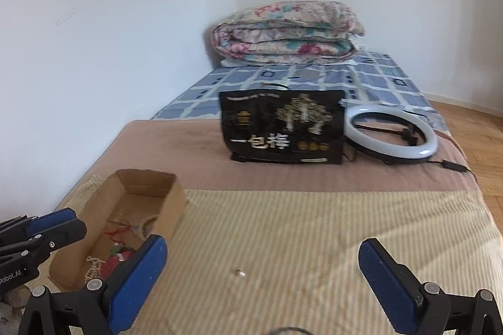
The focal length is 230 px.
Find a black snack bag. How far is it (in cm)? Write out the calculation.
Position in the image: (266, 126)
Edges: (221, 125), (342, 127)
Size in the image = sqrt((342 - 221)^2 + (127 - 125)^2) = 121 px
True size ≈ 22.8 cm
Distance = focal length * true size / size in the image = 230 * 22.8 / 121 = 43.3 cm
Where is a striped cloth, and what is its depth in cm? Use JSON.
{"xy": [197, 332], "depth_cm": 22.4}
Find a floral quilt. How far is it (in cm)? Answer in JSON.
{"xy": [287, 32], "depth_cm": 95.4}
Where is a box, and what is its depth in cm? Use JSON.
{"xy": [132, 195], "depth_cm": 41.7}
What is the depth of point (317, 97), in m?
0.37
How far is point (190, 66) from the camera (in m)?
0.97
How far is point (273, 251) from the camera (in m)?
0.31
